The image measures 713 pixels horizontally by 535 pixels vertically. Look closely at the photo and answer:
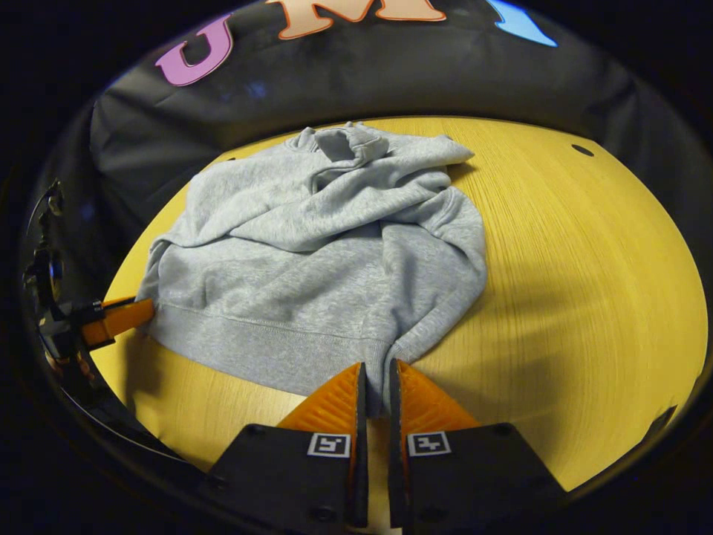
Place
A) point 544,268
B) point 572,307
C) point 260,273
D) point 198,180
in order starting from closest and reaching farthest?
point 572,307 → point 544,268 → point 260,273 → point 198,180

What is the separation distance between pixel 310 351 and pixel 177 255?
26.5 cm

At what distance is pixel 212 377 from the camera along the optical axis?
16.1 centimetres

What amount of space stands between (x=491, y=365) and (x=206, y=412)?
0.235 metres

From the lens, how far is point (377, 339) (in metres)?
0.145

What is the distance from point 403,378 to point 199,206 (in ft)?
1.120

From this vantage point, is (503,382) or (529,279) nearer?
(503,382)

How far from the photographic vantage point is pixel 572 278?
14.6cm

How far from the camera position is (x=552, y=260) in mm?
162

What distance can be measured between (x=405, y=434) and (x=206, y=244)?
0.314m

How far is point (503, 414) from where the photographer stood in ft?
0.338

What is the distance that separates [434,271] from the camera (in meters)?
0.175

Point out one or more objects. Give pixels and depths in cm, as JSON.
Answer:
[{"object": "hem", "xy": [274, 349], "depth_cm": 16.4}]

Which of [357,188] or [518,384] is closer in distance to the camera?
[518,384]

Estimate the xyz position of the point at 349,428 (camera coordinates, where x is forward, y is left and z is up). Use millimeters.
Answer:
(75, 5, -73)

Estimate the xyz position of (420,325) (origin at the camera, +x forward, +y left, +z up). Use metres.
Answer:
(0.149, -0.042, -0.043)

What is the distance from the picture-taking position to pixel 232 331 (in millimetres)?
179

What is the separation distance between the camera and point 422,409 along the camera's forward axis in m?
0.086
